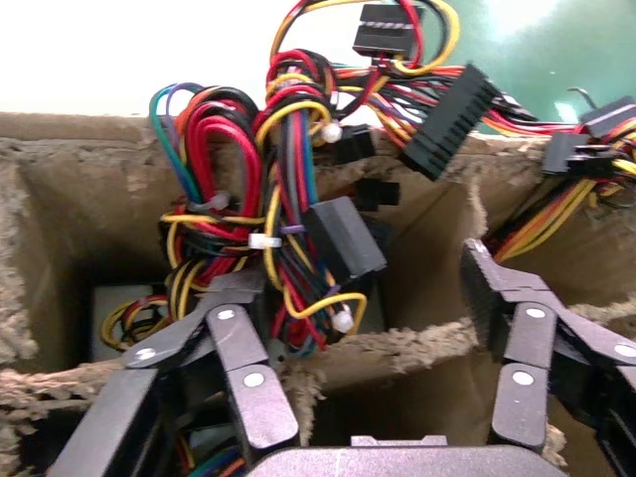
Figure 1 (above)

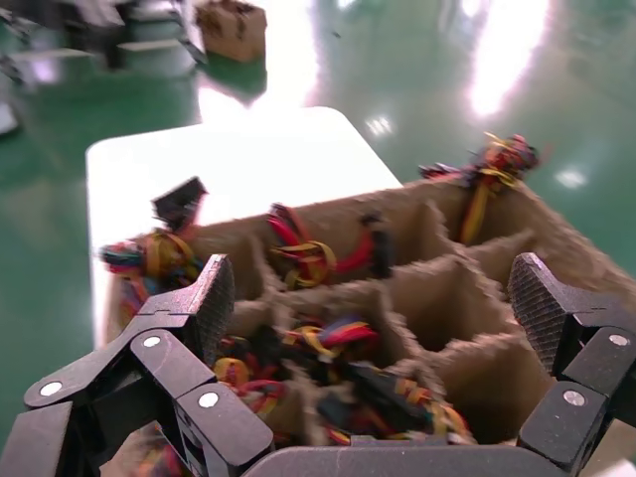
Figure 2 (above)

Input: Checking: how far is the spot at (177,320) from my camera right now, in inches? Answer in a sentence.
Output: The spot at (177,320) is at a depth of 4.3 inches.
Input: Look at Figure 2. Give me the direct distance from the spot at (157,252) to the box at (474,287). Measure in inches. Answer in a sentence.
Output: The real-world distance between the spot at (157,252) and the box at (474,287) is approximately 10.7 inches.
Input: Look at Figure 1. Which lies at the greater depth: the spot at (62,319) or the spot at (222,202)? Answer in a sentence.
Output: Of the spot at (62,319) and the spot at (222,202), the more remote from the camera is the spot at (62,319).
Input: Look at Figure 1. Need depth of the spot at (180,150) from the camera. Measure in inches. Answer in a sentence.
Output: The spot at (180,150) appears at a camera distance of 6.1 inches.
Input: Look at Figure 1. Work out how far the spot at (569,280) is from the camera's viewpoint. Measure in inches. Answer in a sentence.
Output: The distance from the camera to the spot at (569,280) comes out to 9.2 inches.
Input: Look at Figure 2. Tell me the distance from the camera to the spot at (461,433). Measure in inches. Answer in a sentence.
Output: From where the picture was taken, the spot at (461,433) is about 11.3 inches away.
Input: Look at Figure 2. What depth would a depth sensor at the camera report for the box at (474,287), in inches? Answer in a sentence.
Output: The box at (474,287) is at a depth of 15.2 inches.
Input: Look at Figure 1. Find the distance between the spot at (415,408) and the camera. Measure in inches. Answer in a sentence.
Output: The z-distance from the camera to the spot at (415,408) is 8.7 inches.
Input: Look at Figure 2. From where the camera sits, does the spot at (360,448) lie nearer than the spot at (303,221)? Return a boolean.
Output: true
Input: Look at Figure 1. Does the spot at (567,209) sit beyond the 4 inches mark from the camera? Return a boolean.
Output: true
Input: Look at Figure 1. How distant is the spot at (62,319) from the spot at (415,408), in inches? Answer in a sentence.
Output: The real-world distance between the spot at (415,408) and the spot at (62,319) is approximately 6.8 inches.
